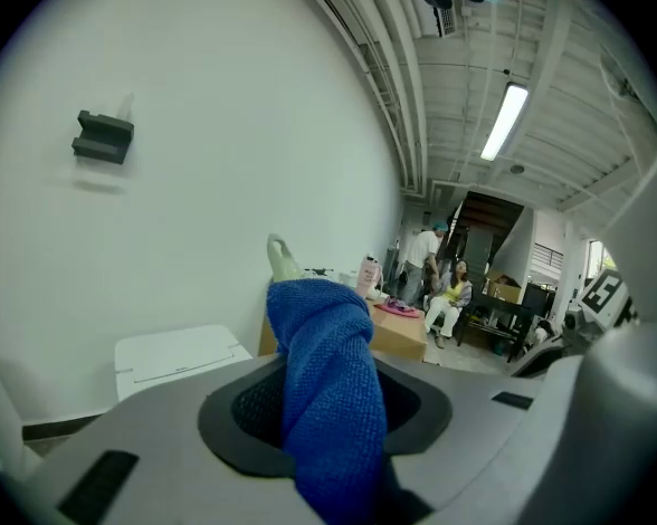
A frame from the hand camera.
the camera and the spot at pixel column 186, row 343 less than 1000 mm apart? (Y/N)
Y

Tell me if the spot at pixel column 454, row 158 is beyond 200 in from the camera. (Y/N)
N

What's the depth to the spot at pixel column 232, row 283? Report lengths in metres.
0.667 m

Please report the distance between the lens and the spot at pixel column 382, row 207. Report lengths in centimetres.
218.9 cm

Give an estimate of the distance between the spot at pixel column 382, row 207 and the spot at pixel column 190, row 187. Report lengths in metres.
2.171 m

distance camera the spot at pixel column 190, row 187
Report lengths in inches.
17.1 in

